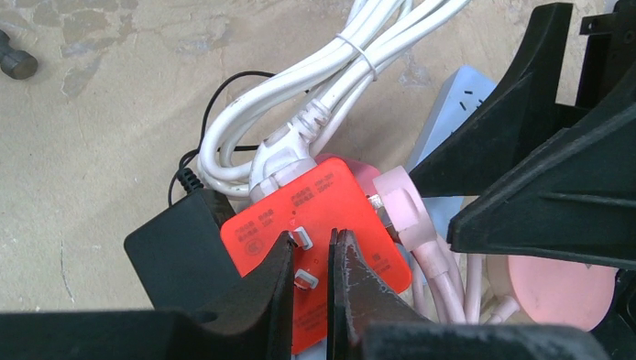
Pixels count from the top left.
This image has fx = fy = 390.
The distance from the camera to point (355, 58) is 19 centimeters.
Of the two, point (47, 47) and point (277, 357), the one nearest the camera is point (277, 357).
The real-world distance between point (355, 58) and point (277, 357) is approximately 15 centimeters.
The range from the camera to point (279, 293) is 9 centimeters.
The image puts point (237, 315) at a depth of 8 centimeters.
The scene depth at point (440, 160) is 19 centimeters.
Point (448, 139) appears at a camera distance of 19 centimeters.
